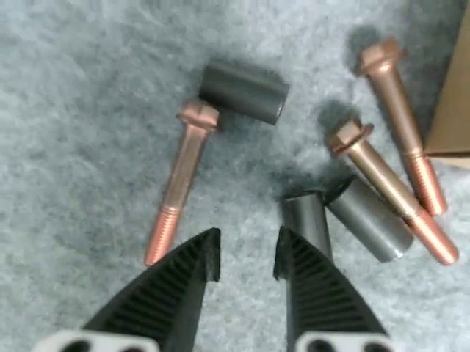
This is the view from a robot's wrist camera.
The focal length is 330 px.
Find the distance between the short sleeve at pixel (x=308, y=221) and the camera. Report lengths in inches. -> 5
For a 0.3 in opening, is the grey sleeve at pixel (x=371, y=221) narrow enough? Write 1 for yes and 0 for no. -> 0
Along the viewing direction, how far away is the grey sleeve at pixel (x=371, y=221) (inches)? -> 5
